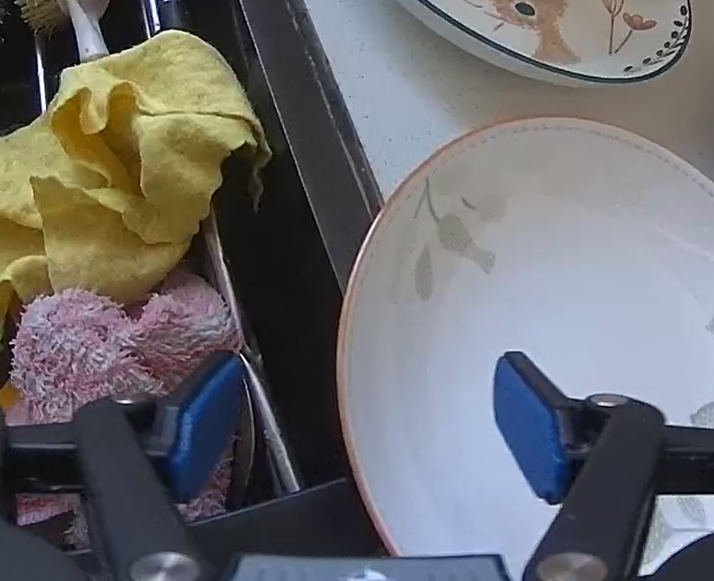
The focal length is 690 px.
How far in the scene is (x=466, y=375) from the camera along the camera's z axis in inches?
8.60

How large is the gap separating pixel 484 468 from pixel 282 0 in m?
0.19

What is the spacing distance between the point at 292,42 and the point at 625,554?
23.0 centimetres

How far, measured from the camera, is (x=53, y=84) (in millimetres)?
307

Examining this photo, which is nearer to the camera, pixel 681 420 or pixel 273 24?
pixel 681 420

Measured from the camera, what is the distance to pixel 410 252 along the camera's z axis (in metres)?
0.21

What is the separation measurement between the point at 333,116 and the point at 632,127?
13.8 cm

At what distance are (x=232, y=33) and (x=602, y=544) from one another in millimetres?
247

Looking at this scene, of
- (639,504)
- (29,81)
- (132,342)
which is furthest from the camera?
(29,81)

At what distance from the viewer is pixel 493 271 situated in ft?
0.76

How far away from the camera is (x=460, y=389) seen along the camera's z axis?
0.21m

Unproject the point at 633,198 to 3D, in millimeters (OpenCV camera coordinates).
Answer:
(101, -32, 238)

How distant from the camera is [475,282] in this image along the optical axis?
229 millimetres

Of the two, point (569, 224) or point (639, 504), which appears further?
point (569, 224)

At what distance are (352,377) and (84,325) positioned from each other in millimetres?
94

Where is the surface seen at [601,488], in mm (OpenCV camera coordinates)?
(29, 24, 78)

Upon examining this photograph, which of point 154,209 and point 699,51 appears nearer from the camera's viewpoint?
point 154,209

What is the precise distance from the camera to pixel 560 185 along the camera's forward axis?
9.18 inches

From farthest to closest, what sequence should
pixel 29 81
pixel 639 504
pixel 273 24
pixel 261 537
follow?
pixel 29 81, pixel 273 24, pixel 261 537, pixel 639 504

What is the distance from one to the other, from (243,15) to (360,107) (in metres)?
0.06

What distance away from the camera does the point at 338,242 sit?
0.747 feet

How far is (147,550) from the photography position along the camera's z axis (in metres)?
0.07

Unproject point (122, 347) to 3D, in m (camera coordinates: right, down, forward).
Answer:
(-0.073, 0.019, 0.209)
